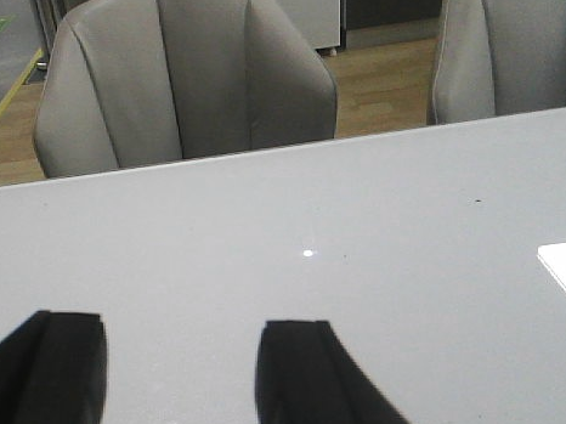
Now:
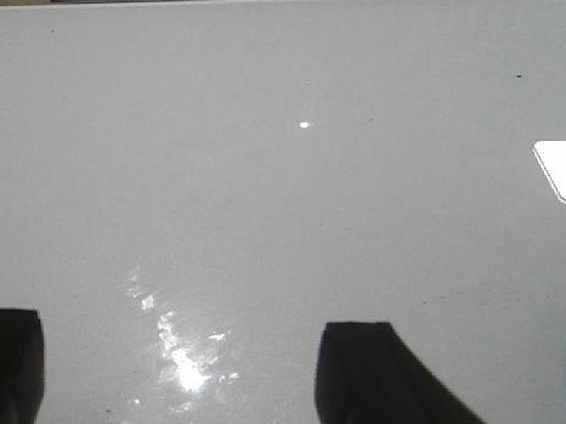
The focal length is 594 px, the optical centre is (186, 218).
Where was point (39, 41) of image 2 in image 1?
[35, 216]
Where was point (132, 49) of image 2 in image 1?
[121, 213]
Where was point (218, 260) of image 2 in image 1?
[216, 411]
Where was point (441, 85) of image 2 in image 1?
[408, 216]
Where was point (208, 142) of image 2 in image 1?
[197, 293]
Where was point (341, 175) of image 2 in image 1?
[327, 311]
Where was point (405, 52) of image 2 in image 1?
[371, 189]
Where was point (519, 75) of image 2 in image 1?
[479, 199]
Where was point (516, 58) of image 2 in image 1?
[474, 183]
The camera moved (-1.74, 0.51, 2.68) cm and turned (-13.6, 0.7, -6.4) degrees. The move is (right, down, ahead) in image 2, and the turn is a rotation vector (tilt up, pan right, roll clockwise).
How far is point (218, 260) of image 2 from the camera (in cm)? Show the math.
Match in image 1: (216, 411)
Lens distortion: small
With the camera's turn undone = (216, 411) rotated by (13.6, -0.7, 6.4) degrees = (194, 266)
Parallax in x = 194 − 218 = -24 px
Pixels from centre = 194 − 186 = 8 px
Depth = (focal length × move right − pixels from centre × move ahead) ÷ parallax = (594 × (-1.74) − 8 × 2.68) ÷ (-24) = (-1033.56 − 21.44) ÷ (-24) = -1055 ÷ (-24) = 44.0 cm
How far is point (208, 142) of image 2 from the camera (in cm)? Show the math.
Match in image 1: (197, 293)
Lens distortion: small
With the camera's turn undone = (197, 293) rotated by (13.6, -0.7, 6.4) degrees = (189, 152)
Parallax in x = 189 − 208 = -19 px
Pixels from centre = 189 − 186 = 3 px
Depth = (focal length × move right − pixels from centre × move ahead) ÷ parallax = (594 × (-1.74) − 3 × 2.68) ÷ (-19) = (-1033.56 − 8.04) ÷ (-19) = -1041.6 ÷ (-19) = 54.8 cm
